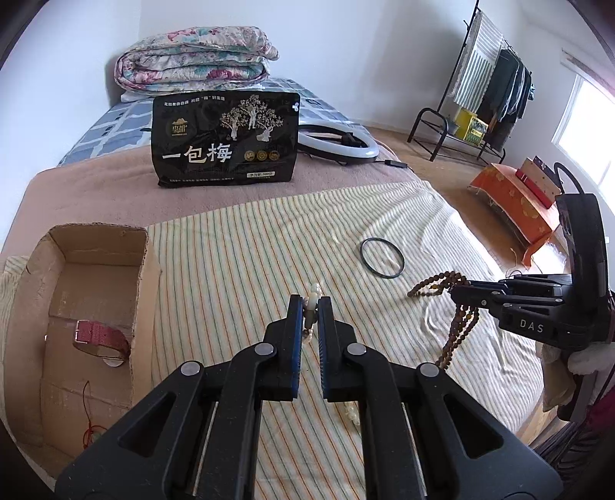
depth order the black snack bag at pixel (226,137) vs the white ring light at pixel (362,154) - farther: The white ring light.
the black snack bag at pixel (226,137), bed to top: 13 cm.
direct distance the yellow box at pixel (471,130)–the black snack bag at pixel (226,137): 220 cm.
